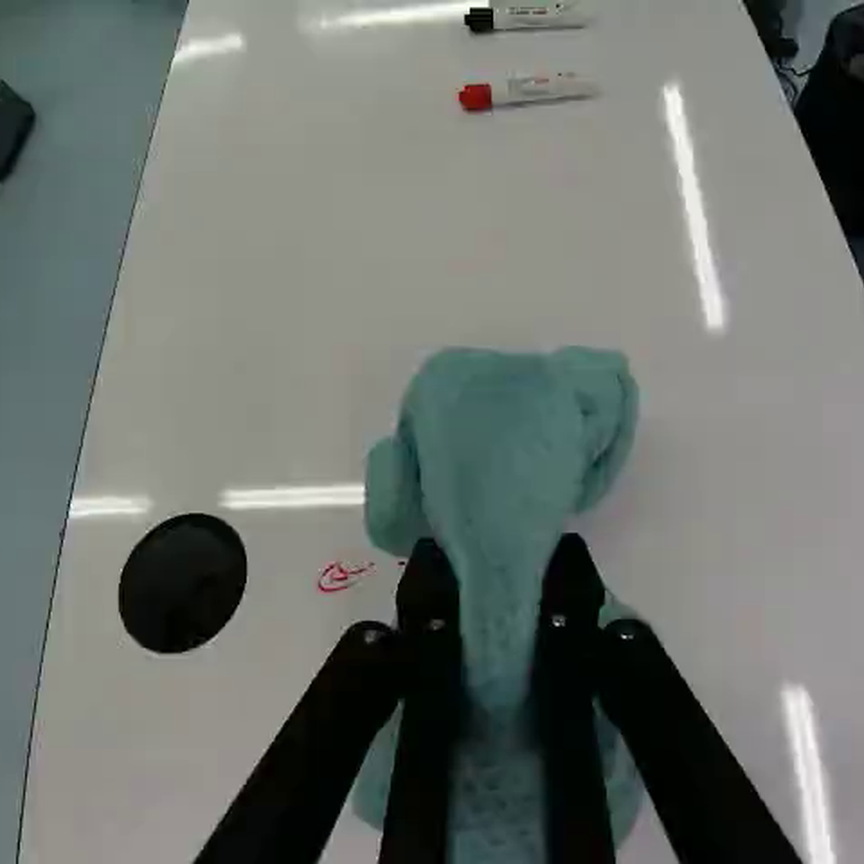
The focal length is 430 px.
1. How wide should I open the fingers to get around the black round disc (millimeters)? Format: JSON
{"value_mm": 93}
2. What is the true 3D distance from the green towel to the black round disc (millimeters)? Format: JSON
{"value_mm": 277}
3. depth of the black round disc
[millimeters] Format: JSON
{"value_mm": 286}
